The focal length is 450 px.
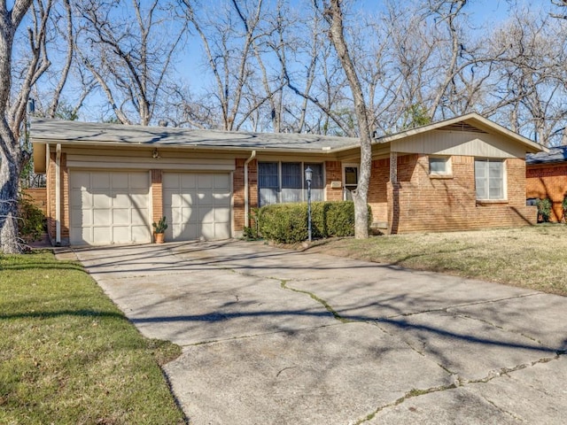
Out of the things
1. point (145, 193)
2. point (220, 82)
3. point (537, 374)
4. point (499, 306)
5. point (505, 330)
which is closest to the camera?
point (537, 374)

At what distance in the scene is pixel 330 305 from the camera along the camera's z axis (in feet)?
16.1

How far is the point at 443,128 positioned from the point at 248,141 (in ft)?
20.2

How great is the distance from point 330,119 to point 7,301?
29.6 m

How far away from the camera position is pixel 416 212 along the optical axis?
13.2 metres

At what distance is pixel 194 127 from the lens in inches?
1220

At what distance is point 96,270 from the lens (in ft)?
25.0

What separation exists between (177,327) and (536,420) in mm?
2850

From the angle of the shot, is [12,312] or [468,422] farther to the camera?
[12,312]

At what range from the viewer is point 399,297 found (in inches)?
210

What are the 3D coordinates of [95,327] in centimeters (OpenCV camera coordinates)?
(-160, 98, 380)

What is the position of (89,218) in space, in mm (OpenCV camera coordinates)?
(-5221, 155, 12023)

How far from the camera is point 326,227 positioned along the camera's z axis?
1194cm

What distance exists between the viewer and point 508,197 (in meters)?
15.1

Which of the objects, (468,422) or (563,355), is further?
(563,355)

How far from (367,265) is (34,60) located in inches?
396

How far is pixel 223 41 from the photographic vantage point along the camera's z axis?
27.7m

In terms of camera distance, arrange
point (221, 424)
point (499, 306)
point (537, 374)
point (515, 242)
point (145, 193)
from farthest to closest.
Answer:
point (145, 193), point (515, 242), point (499, 306), point (537, 374), point (221, 424)

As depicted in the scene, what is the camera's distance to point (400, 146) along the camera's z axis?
13.1 meters

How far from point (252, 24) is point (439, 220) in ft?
59.1

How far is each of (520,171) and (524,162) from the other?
0.40m

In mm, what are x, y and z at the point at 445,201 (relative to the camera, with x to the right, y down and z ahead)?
(4987, -342, 13750)

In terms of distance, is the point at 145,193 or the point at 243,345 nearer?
the point at 243,345
